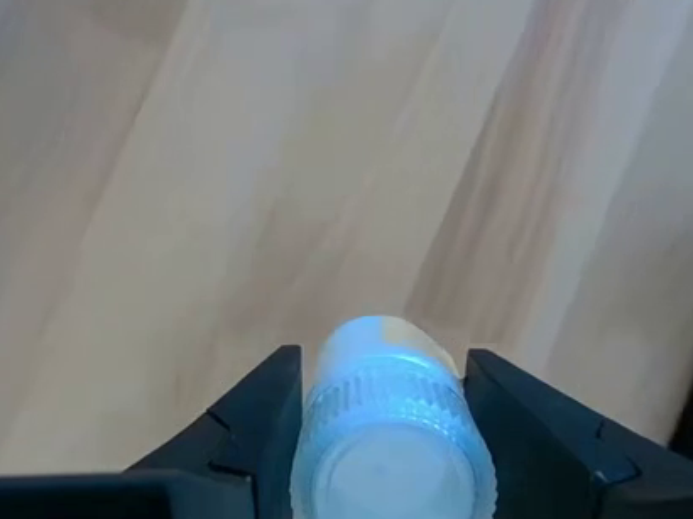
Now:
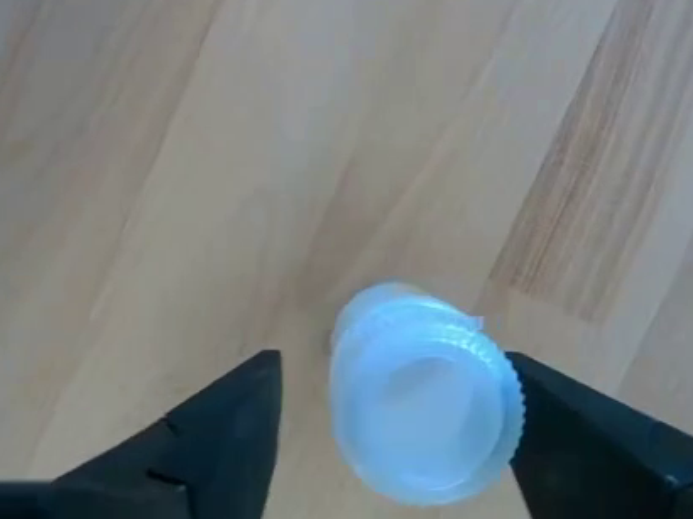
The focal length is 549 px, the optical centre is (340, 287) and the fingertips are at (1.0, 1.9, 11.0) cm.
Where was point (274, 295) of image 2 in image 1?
[213, 322]
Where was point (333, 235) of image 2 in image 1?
[266, 268]
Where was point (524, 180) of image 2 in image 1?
[434, 220]
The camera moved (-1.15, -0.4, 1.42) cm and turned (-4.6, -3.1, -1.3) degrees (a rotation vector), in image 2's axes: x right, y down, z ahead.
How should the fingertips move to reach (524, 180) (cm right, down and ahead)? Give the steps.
Match in image 1: (434, 220)
Lens distortion: small
Corrected for the turn = (434, 220) rotated by (4.6, 3.1, 1.3) degrees = (468, 176)
Parallax in x = 468 - 524 = -56 px
Pixels from centre = 468 - 340 = 128 px
Depth = (focal length * move right - pixels from centre * move ahead) / parallax = (549 * (-1.15) - 128 * 1.42) / (-56) = (-631.35 - 181.76) / (-56) = -813.11 / (-56) = 14.5 cm
Right of the camera = (x - centre x) * depth / focal length = (524 - 340) * 14.5 / 549 = 4.9 cm
Down from the camera = (y - centre y) * depth / focal length = (180 - 287) * 14.5 / 549 = -2.8 cm
From the fingertips = (right, down, depth) - fingertips = (4.9, -2.8, 14.5) - (1.0, 1.9, 11.0) = (3.9, -4.7, 3.5) cm
Between the fingers? no
